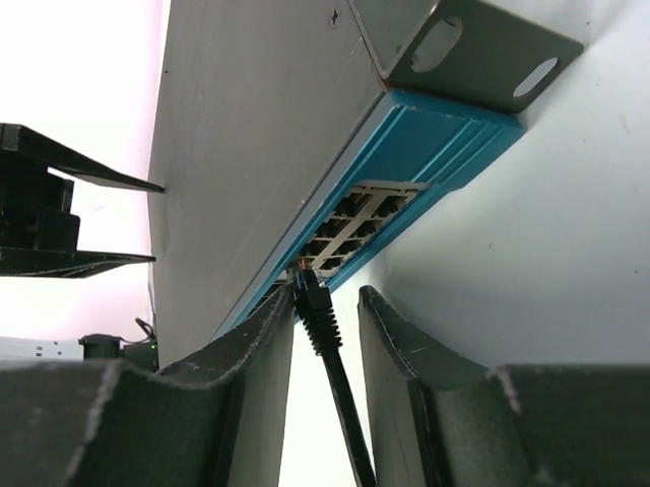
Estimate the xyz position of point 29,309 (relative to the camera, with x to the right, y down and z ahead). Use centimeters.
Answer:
(-70.1, 14.9, 91.8)

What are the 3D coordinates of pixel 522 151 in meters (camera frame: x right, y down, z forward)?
(0.049, -0.024, 0.100)

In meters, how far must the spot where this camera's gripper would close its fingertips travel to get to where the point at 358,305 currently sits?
0.02

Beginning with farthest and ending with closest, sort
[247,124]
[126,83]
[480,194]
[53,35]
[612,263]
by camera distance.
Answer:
1. [126,83]
2. [53,35]
3. [247,124]
4. [480,194]
5. [612,263]

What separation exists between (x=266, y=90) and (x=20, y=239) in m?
0.29

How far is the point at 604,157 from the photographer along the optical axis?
8.3cm

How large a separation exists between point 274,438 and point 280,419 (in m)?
0.01

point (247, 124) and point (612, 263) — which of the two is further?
point (247, 124)

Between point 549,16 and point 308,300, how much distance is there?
0.10m

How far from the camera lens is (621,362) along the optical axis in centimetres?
8.1

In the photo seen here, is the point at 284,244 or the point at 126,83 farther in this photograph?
the point at 126,83

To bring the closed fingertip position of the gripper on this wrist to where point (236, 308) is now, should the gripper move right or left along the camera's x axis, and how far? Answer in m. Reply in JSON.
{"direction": "left", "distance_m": 0.040}

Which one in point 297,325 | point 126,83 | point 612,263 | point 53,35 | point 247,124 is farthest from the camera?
point 126,83

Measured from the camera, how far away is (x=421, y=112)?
0.270 ft

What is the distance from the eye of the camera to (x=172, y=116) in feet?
1.09

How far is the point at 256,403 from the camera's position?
7.1 centimetres

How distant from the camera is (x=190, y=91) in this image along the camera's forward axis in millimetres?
257

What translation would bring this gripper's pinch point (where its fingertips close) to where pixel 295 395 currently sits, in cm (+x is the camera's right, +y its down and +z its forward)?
(-1.8, 6.8, 7.5)

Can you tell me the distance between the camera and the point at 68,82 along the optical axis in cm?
73.6

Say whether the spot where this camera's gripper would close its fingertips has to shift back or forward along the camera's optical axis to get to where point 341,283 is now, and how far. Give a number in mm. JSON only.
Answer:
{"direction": "forward", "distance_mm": 28}

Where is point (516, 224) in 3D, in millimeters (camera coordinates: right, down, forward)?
(48, -6, 102)

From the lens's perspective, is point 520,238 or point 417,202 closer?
point 520,238

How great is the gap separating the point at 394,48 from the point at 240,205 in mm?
105

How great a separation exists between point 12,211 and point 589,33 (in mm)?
377

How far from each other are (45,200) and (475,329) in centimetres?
36.4

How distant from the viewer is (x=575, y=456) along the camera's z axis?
3.0 centimetres

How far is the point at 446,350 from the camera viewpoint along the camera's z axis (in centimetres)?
8.5
